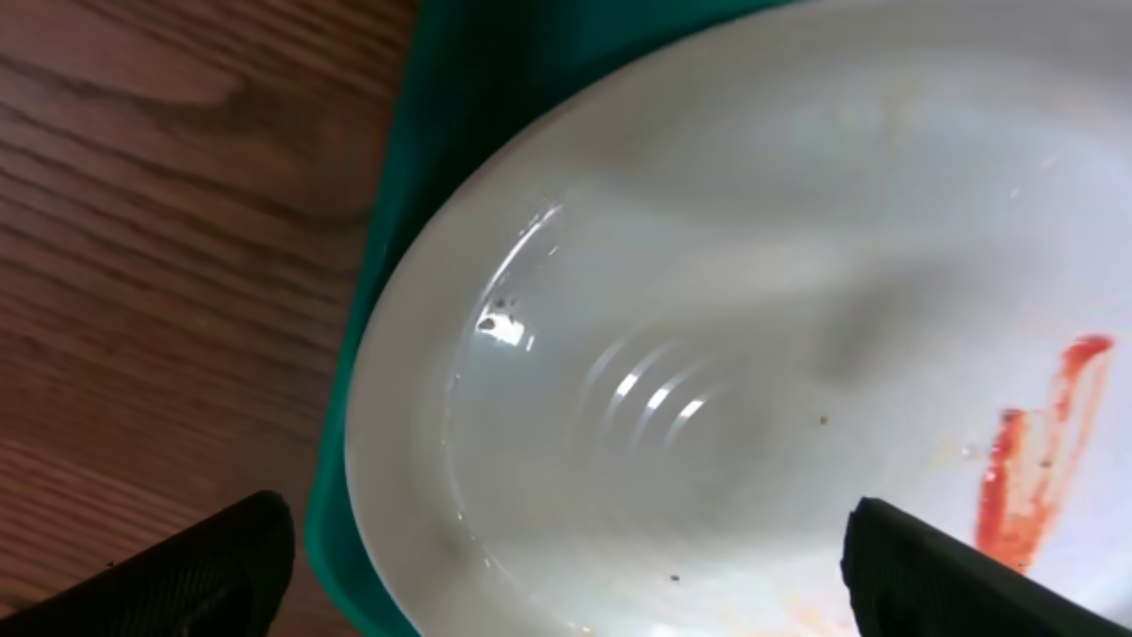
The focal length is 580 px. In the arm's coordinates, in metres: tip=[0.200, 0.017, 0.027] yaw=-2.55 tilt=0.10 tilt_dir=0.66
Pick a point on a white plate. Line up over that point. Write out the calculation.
White plate: at (729, 308)
Where the gripper would land: (580, 402)
Offset right in the image ~ 0.030 m
Offset up in the image ~ 0.025 m
Image right, in the arm's axes = (cos(yaw), sin(yaw)) = (cos(-2.55), sin(-2.55)) = (-0.830, -0.558)
Image up, in the arm's axes = (-sin(yaw), cos(yaw)) = (0.558, -0.830)
Move = offset right * image right + offset up * image up = 0.030 * (-0.830, -0.558) + 0.025 * (0.558, -0.830) = (-0.011, -0.037) m
Goal = tip + move = (0.200, 0.017) + (-0.011, -0.037) = (0.189, -0.020) m
Length of the move = sqrt((-0.011)**2 + (-0.037)**2) = 0.039 m
Lined up to begin with (within 0.02 m)? 0.039 >= 0.02, so no
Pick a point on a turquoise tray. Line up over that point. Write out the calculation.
Turquoise tray: at (504, 53)
Where the gripper would land: (580, 402)
Offset right in the image ~ -0.014 m
Offset up in the image ~ 0.069 m
Image right, in the arm's axes = (cos(yaw), sin(yaw)) = (cos(-2.55), sin(-2.55)) = (-0.830, -0.558)
Image up, in the arm's axes = (-sin(yaw), cos(yaw)) = (0.558, -0.830)
Move = offset right * image right + offset up * image up = -0.014 * (-0.830, -0.558) + 0.069 * (0.558, -0.830) = (0.050, -0.049) m
Goal = tip + move = (0.200, 0.017) + (0.050, -0.049) = (0.250, -0.032) m
Length of the move = sqrt(0.050**2 + (-0.049)**2) = 0.070 m
Lined up to begin with (within 0.02 m)? 0.070 >= 0.02, so no
